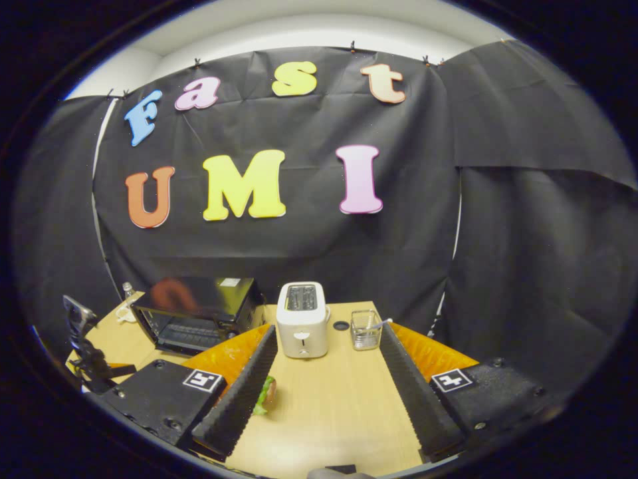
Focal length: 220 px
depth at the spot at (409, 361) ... 0.086 m
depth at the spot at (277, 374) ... 0.420 m
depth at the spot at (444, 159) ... 0.743 m
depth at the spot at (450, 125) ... 0.695 m
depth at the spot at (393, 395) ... 0.331 m
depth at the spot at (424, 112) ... 0.708 m
